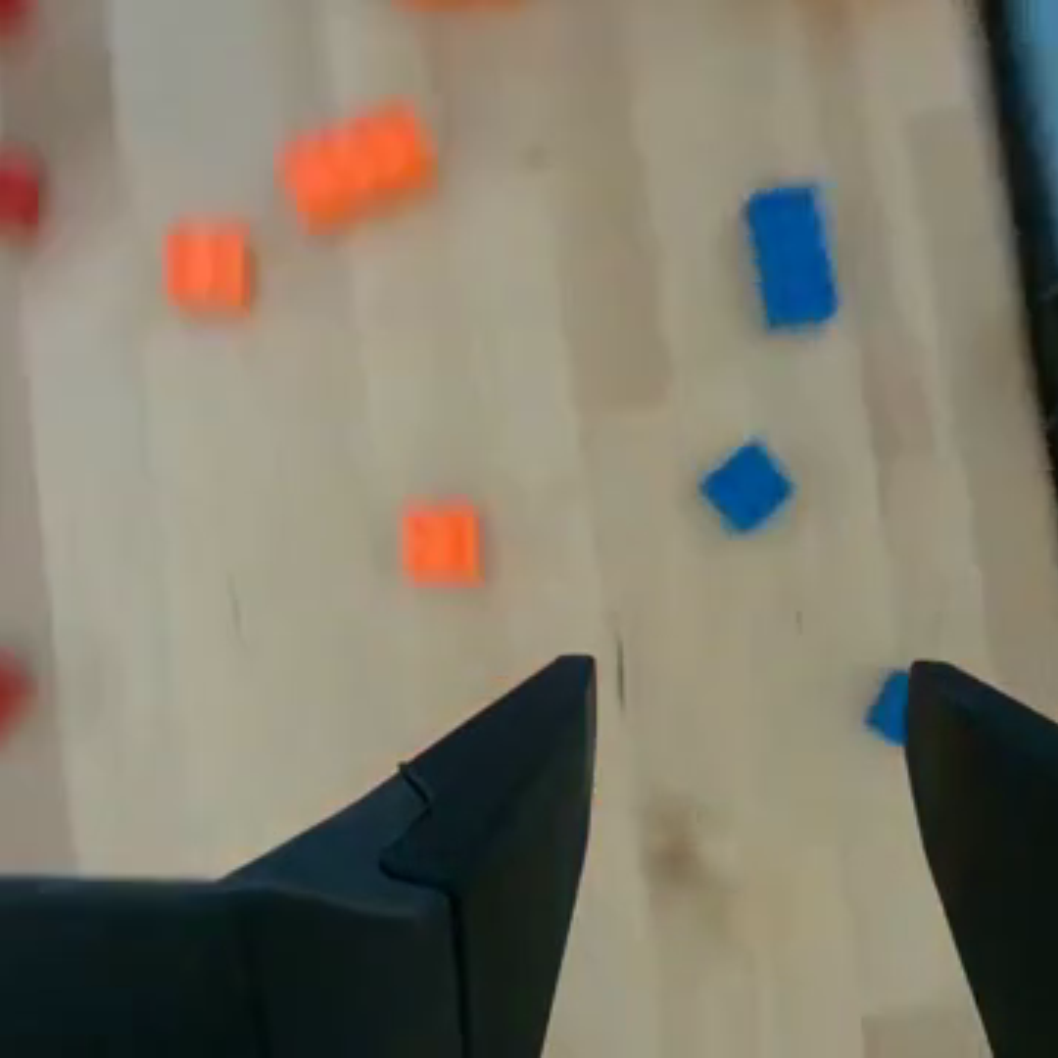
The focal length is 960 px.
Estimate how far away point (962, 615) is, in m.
0.48
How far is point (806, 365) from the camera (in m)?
0.47
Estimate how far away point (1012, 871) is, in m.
0.08
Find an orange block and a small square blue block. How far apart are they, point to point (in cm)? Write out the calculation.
Orange block: at (351, 166), depth ≈ 42.5 cm
Small square blue block: at (750, 486), depth ≈ 44.3 cm
Difference across the image ≈ 23.0 cm
Depth difference = 44.3 - 42.5 = 1.8 cm
Straight-line distance = sqrt(difference across the image^2 + depth difference^2) = sqrt(23.0^2 + 1.8^2) = 23.1 cm
